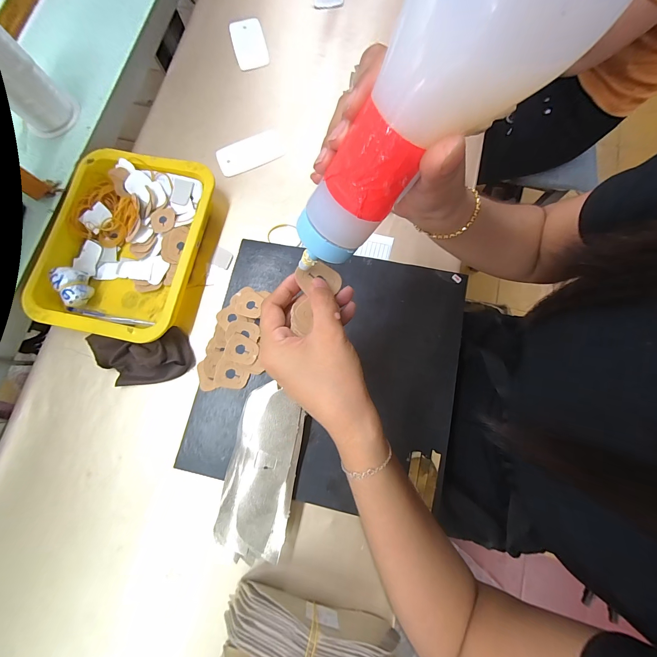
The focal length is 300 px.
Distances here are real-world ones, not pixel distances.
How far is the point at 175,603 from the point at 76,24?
2.810ft

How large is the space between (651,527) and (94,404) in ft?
1.725

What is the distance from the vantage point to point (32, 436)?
14.95 inches

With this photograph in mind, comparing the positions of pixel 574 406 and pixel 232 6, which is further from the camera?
pixel 232 6

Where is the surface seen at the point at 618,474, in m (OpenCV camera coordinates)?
(0.165, 0.083, 0.169)

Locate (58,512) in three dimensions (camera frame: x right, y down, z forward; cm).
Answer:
(-32.7, 22.3, 36.2)

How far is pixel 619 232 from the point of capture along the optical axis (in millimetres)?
208

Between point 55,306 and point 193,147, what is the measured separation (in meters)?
0.301

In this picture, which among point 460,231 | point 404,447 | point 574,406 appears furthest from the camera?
point 404,447

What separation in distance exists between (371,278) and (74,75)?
1.854 ft

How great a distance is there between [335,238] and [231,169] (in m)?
0.356

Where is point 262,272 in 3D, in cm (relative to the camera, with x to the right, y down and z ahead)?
(-8.7, -7.4, 39.5)

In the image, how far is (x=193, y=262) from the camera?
41.1 cm

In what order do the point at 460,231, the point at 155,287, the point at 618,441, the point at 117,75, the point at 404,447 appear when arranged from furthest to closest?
1. the point at 117,75
2. the point at 155,287
3. the point at 404,447
4. the point at 460,231
5. the point at 618,441

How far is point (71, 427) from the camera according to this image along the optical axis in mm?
383

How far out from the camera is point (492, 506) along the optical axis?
1.181ft

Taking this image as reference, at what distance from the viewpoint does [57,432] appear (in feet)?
1.251

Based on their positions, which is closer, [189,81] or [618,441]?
[618,441]

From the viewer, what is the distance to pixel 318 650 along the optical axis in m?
0.282

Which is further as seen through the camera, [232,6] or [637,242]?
[232,6]

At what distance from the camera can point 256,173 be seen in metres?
0.450

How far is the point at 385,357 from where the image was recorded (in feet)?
1.220

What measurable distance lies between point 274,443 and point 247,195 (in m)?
0.350
